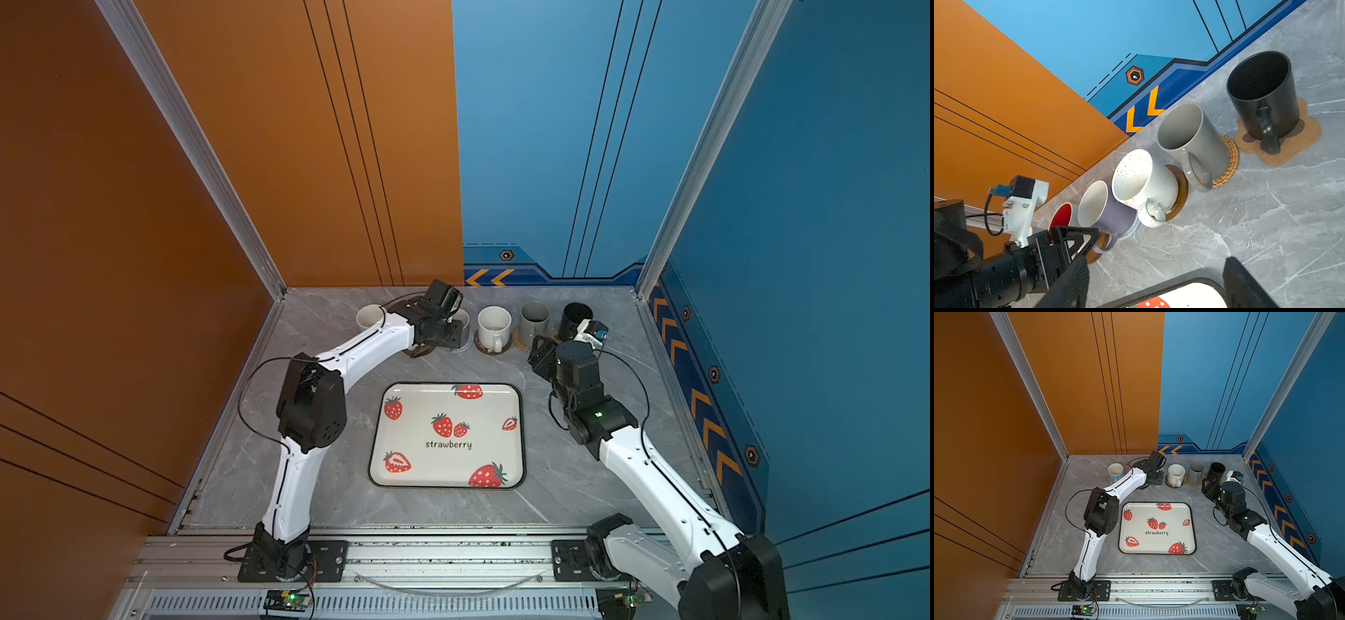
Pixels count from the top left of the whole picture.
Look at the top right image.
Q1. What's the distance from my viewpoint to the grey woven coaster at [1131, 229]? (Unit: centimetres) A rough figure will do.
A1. 41 centimeters

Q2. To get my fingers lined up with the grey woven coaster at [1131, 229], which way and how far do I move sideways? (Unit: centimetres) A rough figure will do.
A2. 5 centimeters left

